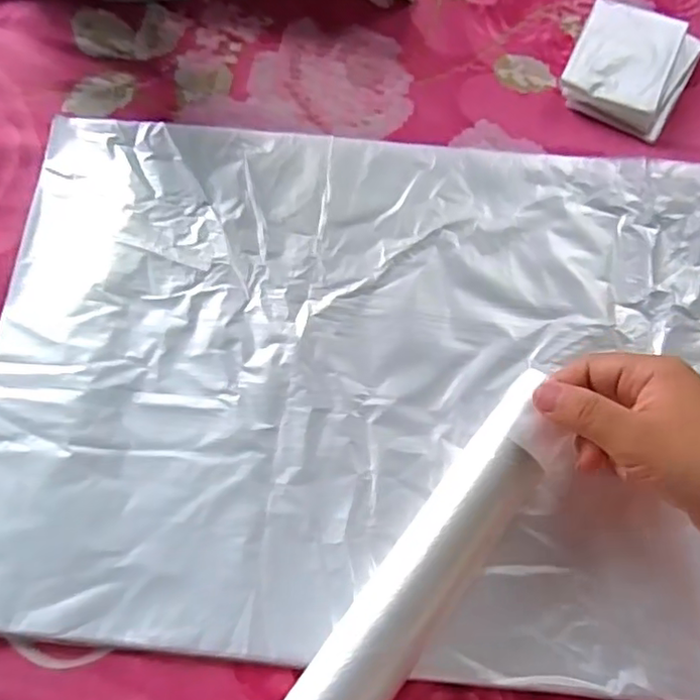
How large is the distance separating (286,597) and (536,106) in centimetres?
33.4

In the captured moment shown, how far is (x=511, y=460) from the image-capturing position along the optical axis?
29.5 cm

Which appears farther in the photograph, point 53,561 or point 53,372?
point 53,372

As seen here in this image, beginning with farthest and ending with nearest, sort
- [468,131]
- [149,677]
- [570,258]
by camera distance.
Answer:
[468,131] > [570,258] > [149,677]

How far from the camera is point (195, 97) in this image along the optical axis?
1.426 feet

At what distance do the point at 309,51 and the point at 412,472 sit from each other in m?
0.29

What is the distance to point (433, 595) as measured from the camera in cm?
28.3

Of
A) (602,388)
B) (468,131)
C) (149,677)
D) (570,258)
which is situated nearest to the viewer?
(602,388)

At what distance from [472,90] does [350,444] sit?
0.25 metres

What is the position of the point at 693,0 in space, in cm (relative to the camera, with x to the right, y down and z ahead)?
(23.5, -23.6, 41.6)

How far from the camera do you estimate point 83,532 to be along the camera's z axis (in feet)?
1.12

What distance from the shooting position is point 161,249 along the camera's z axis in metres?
0.40

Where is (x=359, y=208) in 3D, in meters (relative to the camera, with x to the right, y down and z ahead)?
(0.008, -0.085, 0.390)

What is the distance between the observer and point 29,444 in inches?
14.19

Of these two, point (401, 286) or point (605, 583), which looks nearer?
point (605, 583)

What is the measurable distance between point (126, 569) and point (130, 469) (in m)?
0.05

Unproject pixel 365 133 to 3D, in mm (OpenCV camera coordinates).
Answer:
(13, -137, 412)

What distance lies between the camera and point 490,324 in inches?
14.04

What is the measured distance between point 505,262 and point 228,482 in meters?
0.20

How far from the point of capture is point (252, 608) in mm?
321

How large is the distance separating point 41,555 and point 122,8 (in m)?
0.36

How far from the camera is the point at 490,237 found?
373 millimetres

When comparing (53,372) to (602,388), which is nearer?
(602,388)
